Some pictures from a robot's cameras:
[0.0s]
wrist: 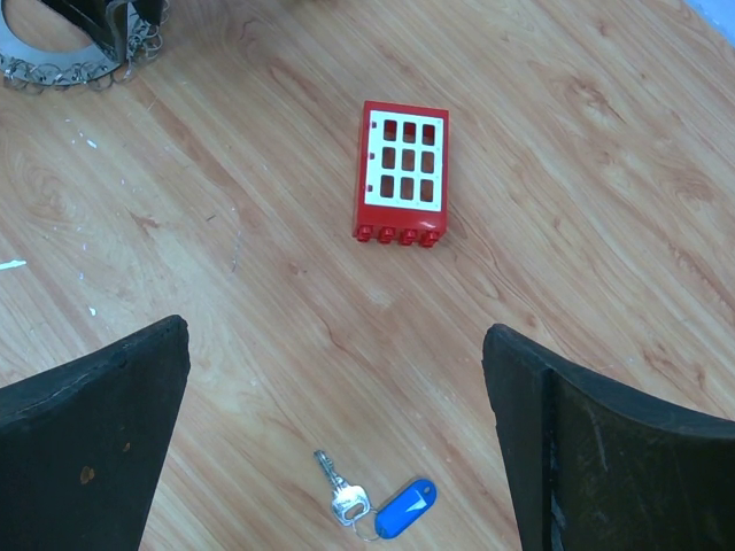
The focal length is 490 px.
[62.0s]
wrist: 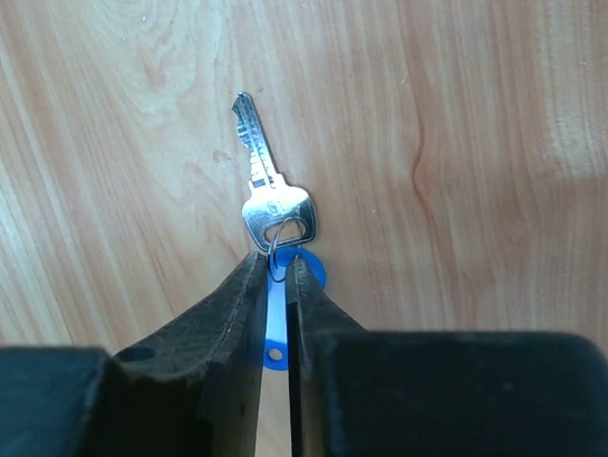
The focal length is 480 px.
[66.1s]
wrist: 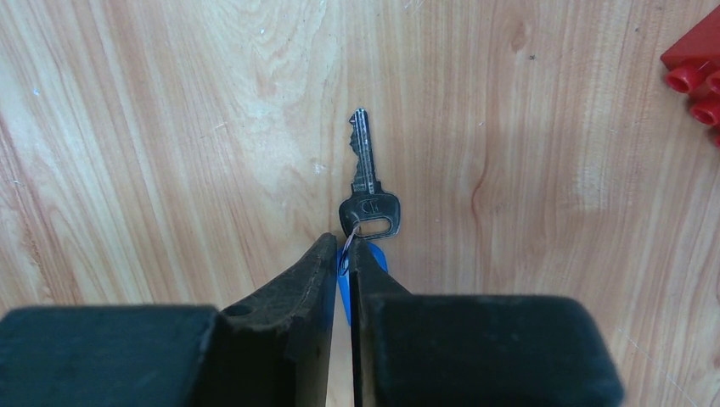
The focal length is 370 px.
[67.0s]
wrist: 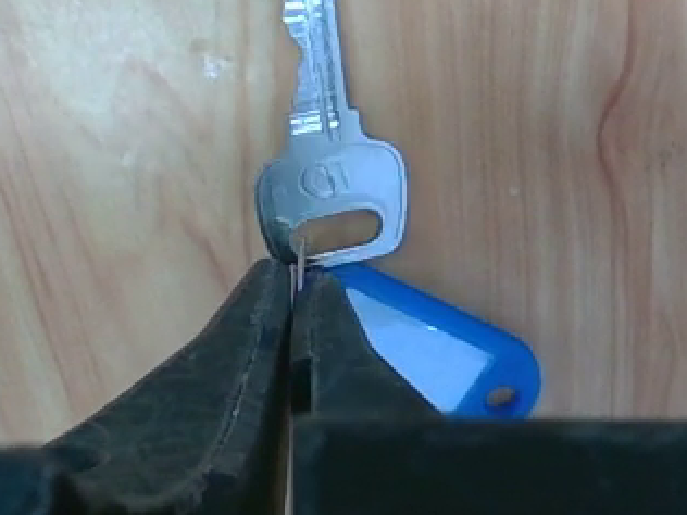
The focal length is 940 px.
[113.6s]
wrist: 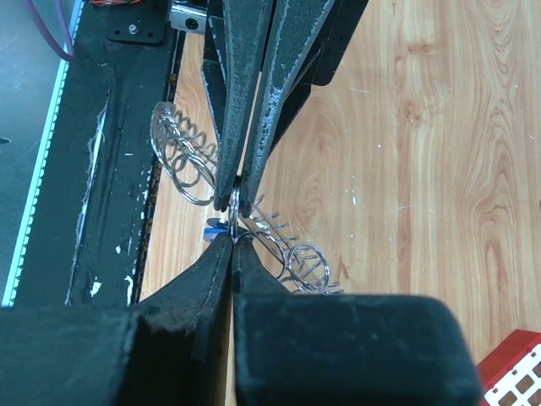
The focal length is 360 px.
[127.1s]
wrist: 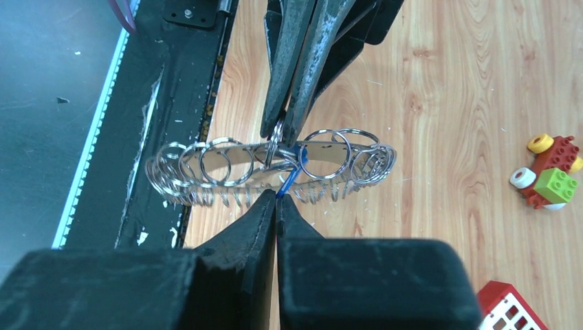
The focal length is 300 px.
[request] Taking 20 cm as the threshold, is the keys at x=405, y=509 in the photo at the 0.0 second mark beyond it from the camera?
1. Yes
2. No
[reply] 1. Yes
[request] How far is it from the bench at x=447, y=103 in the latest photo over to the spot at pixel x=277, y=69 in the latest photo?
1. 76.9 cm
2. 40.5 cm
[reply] 2. 40.5 cm
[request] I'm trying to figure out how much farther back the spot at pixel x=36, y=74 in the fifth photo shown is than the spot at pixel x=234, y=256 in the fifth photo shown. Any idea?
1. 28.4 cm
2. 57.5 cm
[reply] 1. 28.4 cm
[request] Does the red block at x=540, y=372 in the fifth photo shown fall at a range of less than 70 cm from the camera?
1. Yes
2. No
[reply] 1. Yes
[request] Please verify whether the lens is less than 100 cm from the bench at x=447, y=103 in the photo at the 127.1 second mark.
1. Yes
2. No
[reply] 1. Yes
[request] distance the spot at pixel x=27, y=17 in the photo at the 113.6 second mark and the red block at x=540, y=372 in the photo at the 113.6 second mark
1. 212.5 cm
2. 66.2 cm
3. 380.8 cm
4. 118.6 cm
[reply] 2. 66.2 cm
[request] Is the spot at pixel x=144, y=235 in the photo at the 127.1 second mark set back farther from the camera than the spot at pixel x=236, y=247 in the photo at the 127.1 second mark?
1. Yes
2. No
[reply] 1. Yes
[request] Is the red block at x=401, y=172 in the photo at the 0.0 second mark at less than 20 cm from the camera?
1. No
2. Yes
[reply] 1. No
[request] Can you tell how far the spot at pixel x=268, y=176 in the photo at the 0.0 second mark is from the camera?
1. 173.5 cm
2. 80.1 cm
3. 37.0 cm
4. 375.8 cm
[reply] 3. 37.0 cm
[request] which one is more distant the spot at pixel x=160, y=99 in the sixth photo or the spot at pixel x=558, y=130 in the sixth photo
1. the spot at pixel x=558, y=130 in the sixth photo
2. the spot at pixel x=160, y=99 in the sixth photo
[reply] 1. the spot at pixel x=558, y=130 in the sixth photo
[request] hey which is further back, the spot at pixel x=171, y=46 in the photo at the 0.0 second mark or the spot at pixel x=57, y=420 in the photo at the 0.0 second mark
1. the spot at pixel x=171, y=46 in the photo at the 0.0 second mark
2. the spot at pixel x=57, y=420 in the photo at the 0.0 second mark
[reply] 1. the spot at pixel x=171, y=46 in the photo at the 0.0 second mark
